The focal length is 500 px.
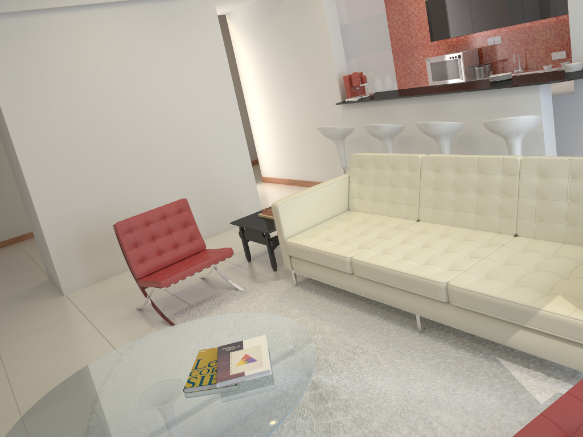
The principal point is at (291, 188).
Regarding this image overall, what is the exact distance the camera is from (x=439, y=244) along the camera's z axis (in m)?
3.32

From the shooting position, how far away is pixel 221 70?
19.7ft

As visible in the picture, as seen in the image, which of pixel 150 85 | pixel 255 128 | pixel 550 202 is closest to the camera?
pixel 550 202

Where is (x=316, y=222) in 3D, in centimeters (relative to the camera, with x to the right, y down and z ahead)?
(21, 29, 426)

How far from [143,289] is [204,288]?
1.89 ft

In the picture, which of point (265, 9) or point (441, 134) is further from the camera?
point (265, 9)

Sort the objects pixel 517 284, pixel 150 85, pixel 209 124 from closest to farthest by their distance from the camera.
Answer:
pixel 517 284, pixel 150 85, pixel 209 124

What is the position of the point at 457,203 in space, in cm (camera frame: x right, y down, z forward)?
(116, 11, 353)

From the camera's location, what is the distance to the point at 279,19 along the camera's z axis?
689cm

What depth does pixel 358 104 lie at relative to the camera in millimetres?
6170

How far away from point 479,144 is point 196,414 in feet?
12.7

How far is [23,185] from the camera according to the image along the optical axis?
200 inches

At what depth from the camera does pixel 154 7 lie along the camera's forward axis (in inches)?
216

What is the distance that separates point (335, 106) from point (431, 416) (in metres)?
4.63

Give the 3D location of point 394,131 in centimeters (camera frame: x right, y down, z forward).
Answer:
(108, -60, 528)

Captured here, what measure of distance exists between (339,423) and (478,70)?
21.6 ft

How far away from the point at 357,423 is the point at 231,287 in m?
2.19

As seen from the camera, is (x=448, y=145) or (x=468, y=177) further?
(x=448, y=145)

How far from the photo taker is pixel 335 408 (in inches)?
103

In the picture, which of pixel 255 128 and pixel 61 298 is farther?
pixel 255 128

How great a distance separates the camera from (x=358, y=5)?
669cm

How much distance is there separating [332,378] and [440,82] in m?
6.49

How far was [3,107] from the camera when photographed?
4.71 metres
